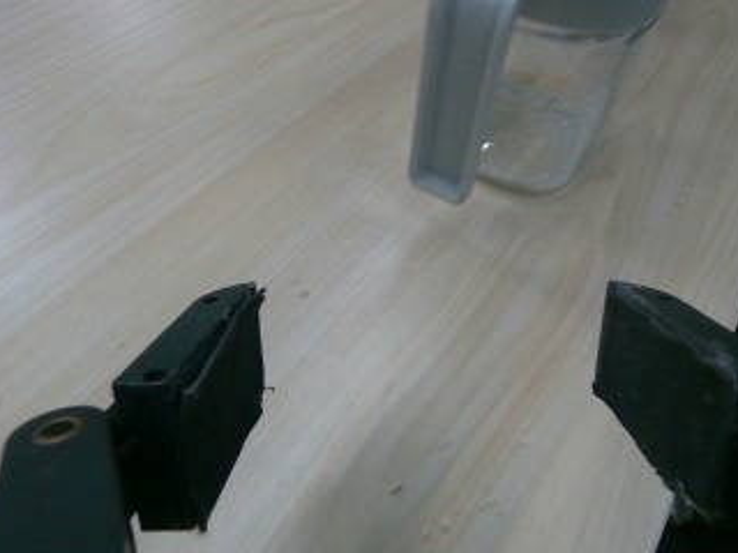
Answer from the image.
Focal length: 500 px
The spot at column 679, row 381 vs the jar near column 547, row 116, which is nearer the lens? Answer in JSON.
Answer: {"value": "spot at column 679, row 381"}
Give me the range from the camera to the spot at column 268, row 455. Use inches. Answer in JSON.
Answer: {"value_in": 6}
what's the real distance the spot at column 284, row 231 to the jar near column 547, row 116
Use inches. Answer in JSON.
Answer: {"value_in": 4}
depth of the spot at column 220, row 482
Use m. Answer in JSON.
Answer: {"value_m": 0.08}
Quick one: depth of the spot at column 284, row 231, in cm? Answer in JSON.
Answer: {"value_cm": 19}
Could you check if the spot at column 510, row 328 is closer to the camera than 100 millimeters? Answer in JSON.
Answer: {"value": false}
